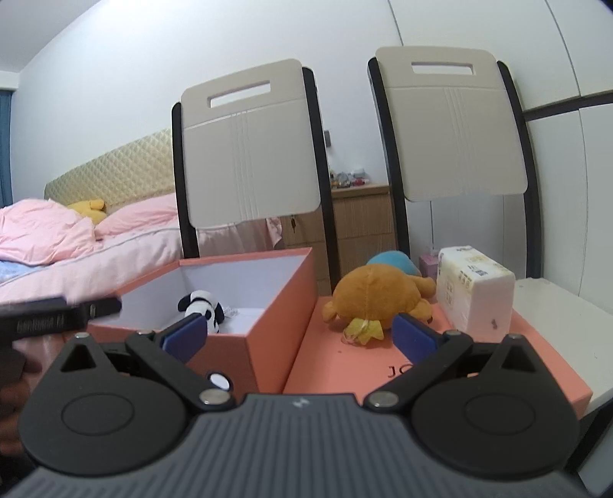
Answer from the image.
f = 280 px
how far away is the box at pixel (276, 306) from the camera in this shot -> 27.9 cm
Could you estimate how far the flat salmon lid at pixel (345, 370) is from the camera? -> 27.4 cm
The wooden dresser at pixel (364, 226) vs the white tissue pack at pixel (475, 287), which is nearer the lens? -> the white tissue pack
how much farther is point (222, 66) compared to point (375, 231) -> 30.7 cm
How far into the scene is the orange plush at pixel (376, 297), counting from the camera? -> 30.6 cm
depth check: point (495, 189) vs point (326, 136), which is farther -> point (326, 136)
Tell me the distance from the viewpoint to point (280, 16). -> 116.9 cm
